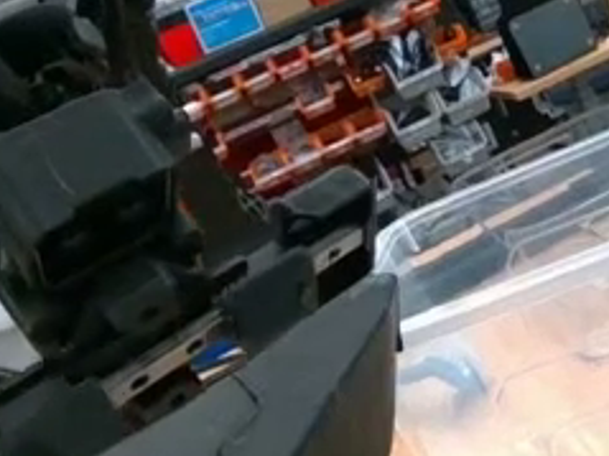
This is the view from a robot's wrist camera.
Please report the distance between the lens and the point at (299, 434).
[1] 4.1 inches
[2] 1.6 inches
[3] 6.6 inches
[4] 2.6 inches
[4] 2.6 inches
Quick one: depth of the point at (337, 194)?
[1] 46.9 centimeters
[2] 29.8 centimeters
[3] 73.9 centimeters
[2] 29.8 centimeters
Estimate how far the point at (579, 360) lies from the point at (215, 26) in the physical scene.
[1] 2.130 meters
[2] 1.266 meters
[1] 2.130 meters
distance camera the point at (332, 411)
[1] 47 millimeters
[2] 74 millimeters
[2] 74 millimeters
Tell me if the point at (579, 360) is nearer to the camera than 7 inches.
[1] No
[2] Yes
[1] No
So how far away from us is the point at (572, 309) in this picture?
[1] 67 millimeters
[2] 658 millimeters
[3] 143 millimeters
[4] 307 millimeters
[4] 307 millimeters
